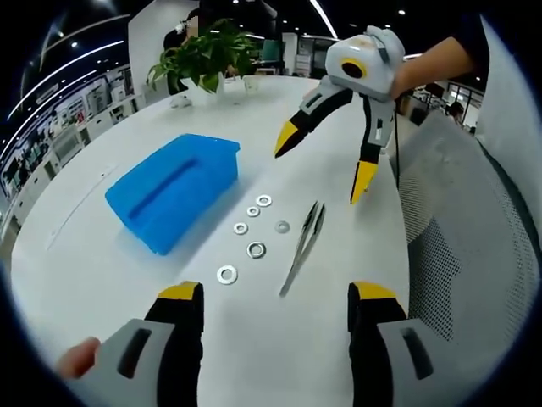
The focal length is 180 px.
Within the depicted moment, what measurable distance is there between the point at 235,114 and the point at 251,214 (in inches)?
15.32

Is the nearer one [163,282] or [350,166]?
[163,282]

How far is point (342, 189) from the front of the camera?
0.239m

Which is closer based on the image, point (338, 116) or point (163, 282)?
point (163, 282)

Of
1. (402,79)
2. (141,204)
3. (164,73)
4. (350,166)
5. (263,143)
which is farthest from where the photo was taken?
(164,73)

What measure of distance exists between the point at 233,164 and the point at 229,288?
6.06 inches

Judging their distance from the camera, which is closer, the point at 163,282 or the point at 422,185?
the point at 163,282

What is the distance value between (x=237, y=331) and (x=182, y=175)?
232 mm

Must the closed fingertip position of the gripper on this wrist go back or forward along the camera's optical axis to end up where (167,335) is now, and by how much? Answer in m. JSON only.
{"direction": "back", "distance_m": 0.067}

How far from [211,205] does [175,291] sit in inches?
5.50

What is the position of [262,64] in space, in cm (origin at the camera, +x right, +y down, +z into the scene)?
(-10.6, -134.8, 133.2)

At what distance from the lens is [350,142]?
0.354 meters

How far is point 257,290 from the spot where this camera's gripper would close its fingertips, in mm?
38

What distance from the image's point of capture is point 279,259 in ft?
0.546

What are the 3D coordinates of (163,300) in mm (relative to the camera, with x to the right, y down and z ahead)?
(-61, 53, 73)

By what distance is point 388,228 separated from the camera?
0.191 m

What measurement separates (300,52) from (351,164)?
21.126 feet

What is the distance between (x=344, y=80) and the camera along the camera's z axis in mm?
151

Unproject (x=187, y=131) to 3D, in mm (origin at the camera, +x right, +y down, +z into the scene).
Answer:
(-218, -182, 387)

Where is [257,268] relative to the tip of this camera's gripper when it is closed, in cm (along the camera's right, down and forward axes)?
(-1.9, 0.2, 4.4)

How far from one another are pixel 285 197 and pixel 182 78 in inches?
24.12

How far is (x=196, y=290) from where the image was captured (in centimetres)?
9.3

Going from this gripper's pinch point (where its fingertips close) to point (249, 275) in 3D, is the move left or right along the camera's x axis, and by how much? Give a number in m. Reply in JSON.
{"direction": "left", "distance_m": 0.026}

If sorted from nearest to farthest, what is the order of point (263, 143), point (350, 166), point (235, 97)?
point (350, 166)
point (263, 143)
point (235, 97)

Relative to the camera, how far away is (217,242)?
17.8 centimetres

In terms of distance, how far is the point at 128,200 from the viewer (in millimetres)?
189

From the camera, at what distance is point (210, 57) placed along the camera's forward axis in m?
0.343
